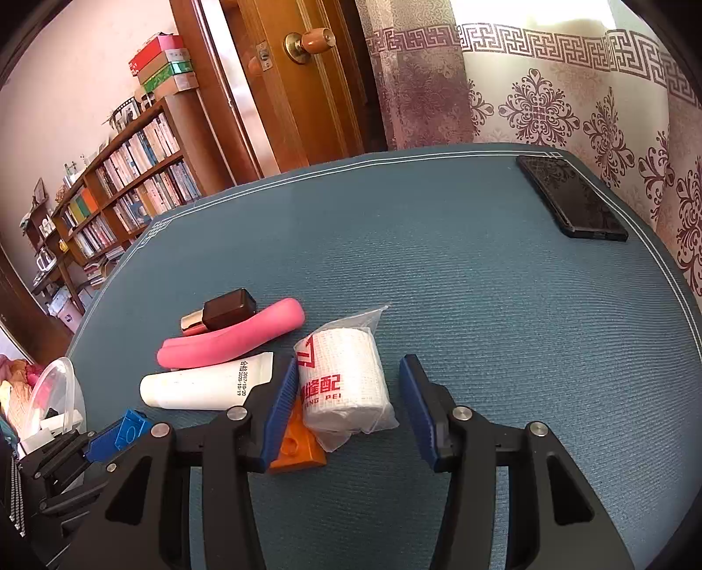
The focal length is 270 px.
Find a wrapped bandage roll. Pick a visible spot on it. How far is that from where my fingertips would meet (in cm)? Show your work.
Where the fingertips would meet: at (348, 366), depth ≈ 12.9 cm
Wrapped bandage roll: at (347, 379), depth ≈ 9.8 cm
Ahead = object depth - fingertip depth = 9.8 - 12.9 = -3.1 cm
Right of the fingertips ≈ -0.1 cm
Down from the fingertips ≈ -0.3 cm
Distance = sqrt(ahead^2 + right^2 + down^2) = sqrt((-3.1)^2 + (-0.1)^2 + (-0.3)^2) = 3.1 cm
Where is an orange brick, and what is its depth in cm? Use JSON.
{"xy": [299, 452], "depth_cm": 9.5}
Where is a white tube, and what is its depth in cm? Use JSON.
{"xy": [206, 384], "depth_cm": 12.9}
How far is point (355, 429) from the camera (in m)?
0.10
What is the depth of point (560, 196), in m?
0.17
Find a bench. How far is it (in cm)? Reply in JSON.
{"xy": [483, 285], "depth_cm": 14.6}
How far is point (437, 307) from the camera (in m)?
0.14
